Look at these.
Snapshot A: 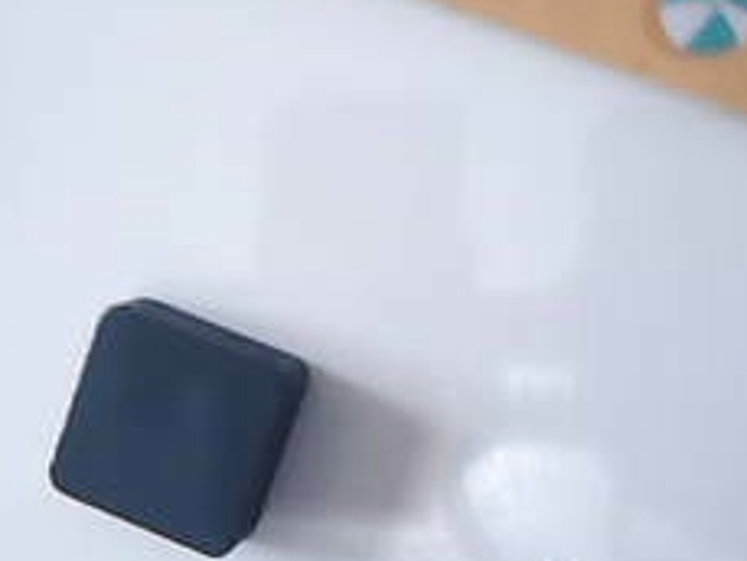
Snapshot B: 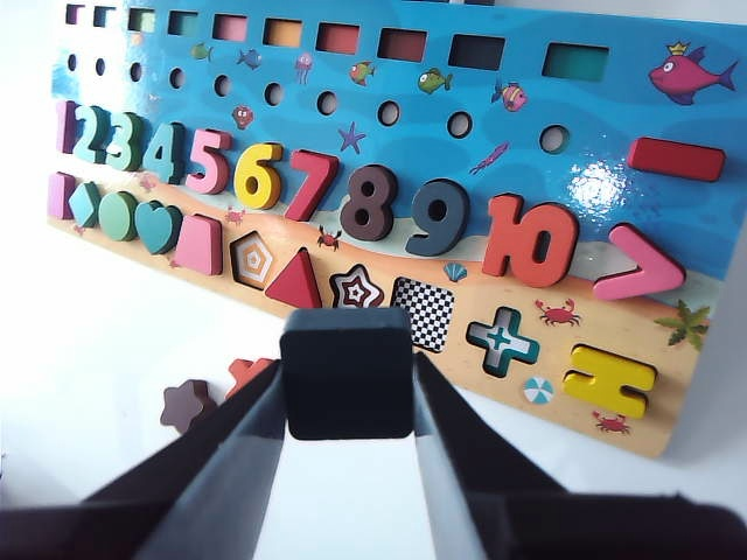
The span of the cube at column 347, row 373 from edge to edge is 2.8 centimeters.
